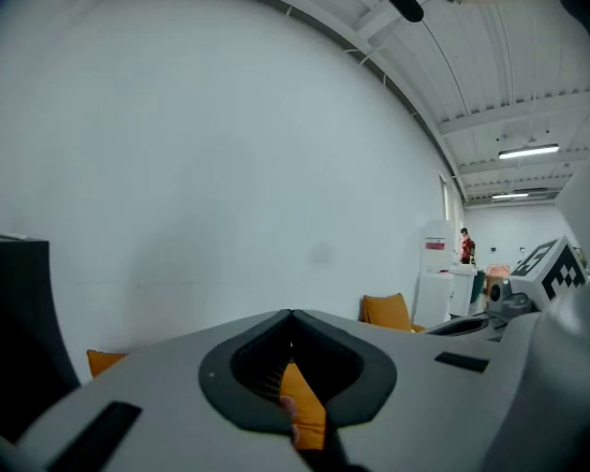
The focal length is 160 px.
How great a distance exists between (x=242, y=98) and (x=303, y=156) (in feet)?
1.078

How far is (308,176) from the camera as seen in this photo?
0.626 meters

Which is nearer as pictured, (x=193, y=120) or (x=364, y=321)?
(x=193, y=120)

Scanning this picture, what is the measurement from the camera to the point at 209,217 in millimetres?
442

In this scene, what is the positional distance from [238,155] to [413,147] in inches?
67.92

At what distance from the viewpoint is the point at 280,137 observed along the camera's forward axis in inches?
22.10

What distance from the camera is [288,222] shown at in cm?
57.7

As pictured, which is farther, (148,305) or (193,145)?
(193,145)

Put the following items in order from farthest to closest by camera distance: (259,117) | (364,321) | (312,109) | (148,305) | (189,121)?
(364,321), (312,109), (259,117), (189,121), (148,305)

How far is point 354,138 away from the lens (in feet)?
2.602

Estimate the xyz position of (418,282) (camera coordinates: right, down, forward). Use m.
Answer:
(1.085, 0.411, 1.207)

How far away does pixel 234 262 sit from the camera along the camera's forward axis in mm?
480

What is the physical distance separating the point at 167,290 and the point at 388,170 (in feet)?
4.318

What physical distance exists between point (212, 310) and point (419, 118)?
277.4 centimetres

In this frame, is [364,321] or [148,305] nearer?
[148,305]

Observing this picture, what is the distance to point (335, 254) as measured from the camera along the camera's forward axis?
695 mm

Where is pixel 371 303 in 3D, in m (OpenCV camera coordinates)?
(0.396, 0.345, 0.762)

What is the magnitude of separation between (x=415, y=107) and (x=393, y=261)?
1.799 metres

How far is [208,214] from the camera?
440 mm

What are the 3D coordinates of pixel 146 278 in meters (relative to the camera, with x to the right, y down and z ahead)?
(-0.413, 0.122, 0.345)

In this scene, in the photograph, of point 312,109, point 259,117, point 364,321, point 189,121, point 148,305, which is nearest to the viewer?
point 148,305

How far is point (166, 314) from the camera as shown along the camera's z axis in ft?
1.209

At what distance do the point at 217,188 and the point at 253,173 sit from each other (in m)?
0.133
